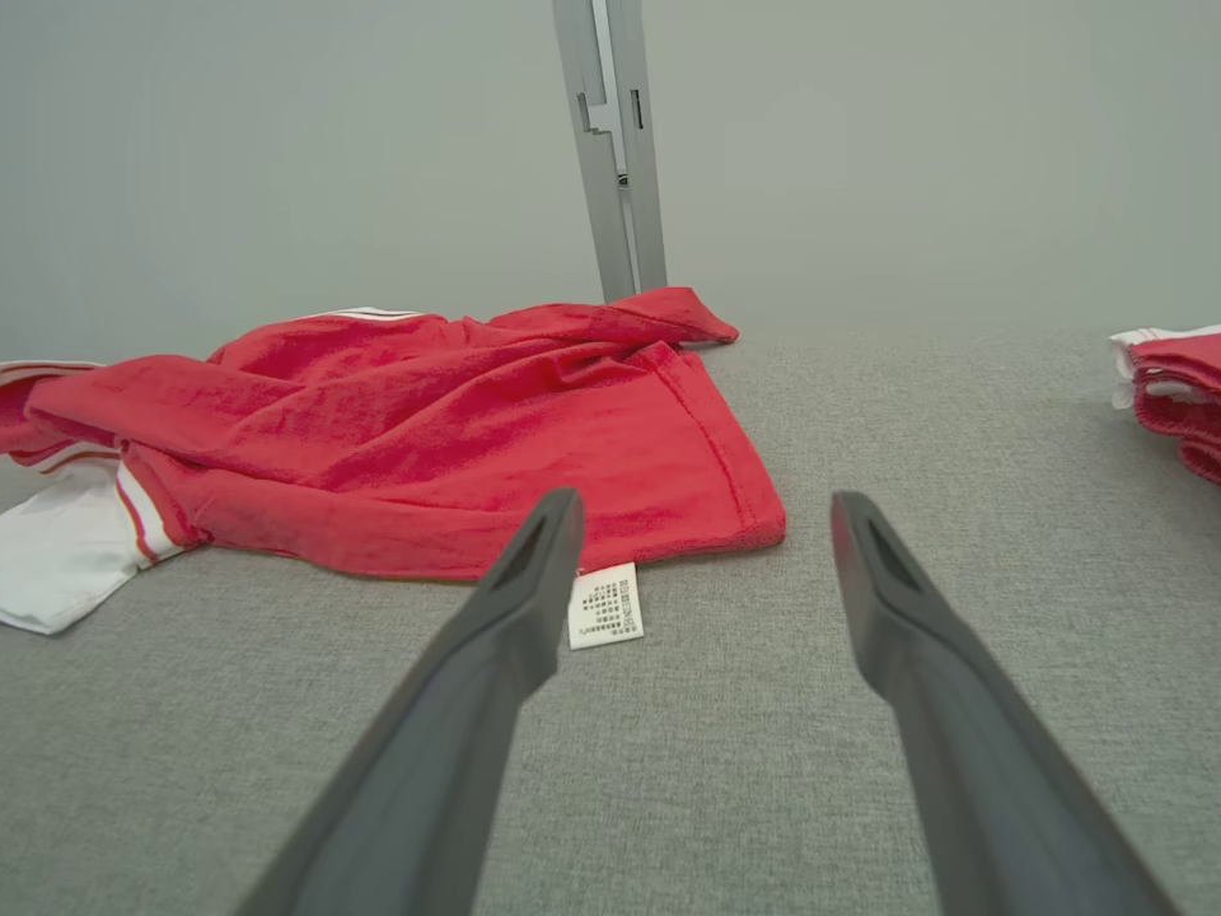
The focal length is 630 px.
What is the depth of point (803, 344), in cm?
42.0
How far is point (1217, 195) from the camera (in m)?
0.608
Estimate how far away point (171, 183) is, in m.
0.716
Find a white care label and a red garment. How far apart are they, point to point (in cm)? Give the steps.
White care label: at (602, 615), depth ≈ 22.3 cm
Red garment: at (359, 443), depth ≈ 30.5 cm
Difference across the image ≈ 14.3 cm
Depth difference = 30.5 − 22.3 = 8.2 cm
Straight-line distance = √(difference across the image² + depth difference²) = √(14.3² + 8.2²) = 16.5 cm
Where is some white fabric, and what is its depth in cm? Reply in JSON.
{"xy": [31, 570], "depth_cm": 27.0}
